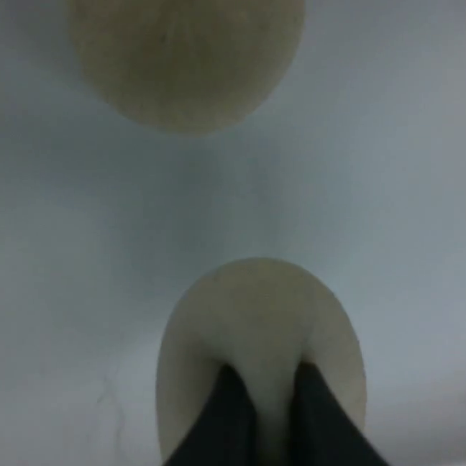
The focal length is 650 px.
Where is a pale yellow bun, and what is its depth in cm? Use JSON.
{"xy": [185, 39], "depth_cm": 13.3}
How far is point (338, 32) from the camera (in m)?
0.17
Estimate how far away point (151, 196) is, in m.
0.17
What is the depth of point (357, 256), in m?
0.19
